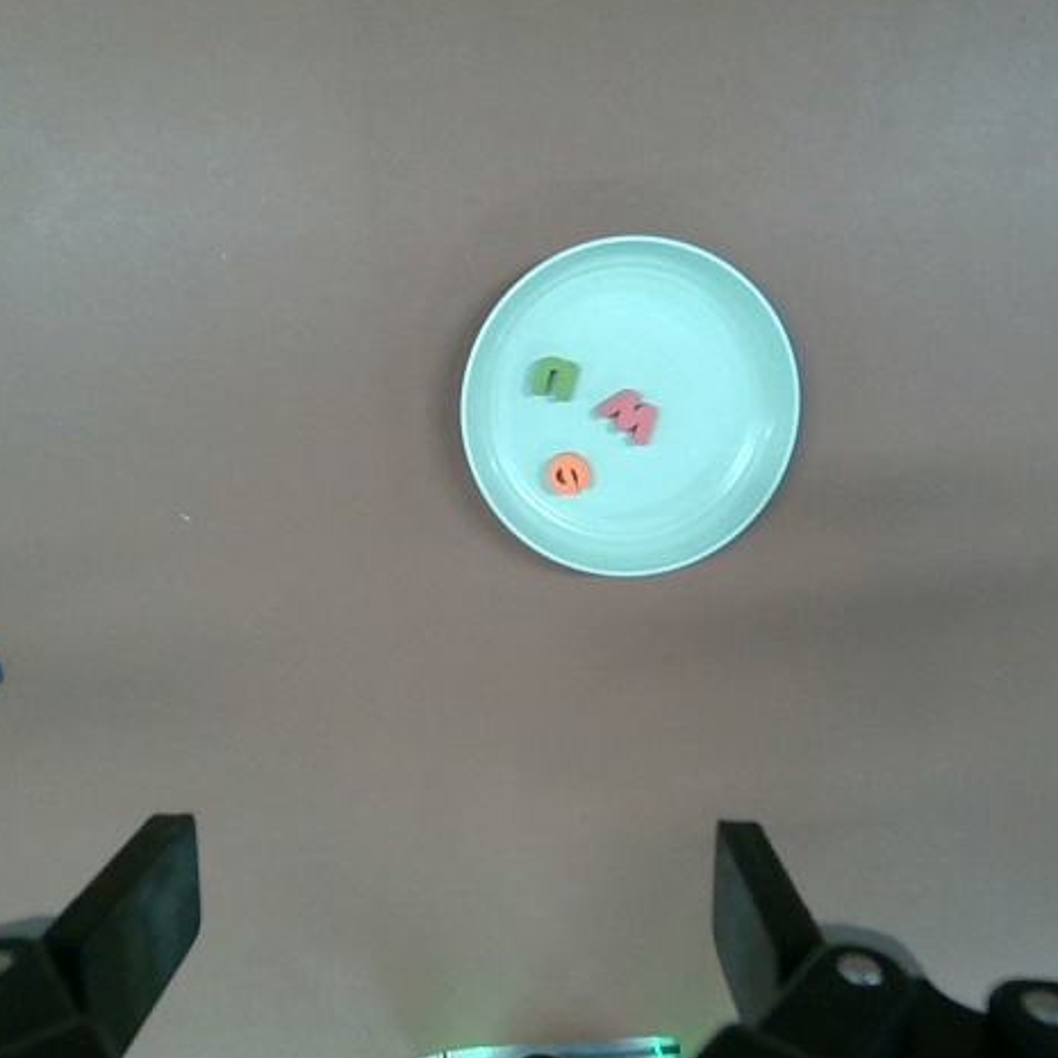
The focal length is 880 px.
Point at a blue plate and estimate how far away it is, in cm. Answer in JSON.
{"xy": [656, 321], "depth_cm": 51.9}
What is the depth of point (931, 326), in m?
0.531
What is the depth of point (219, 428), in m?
0.534
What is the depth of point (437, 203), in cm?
50.7
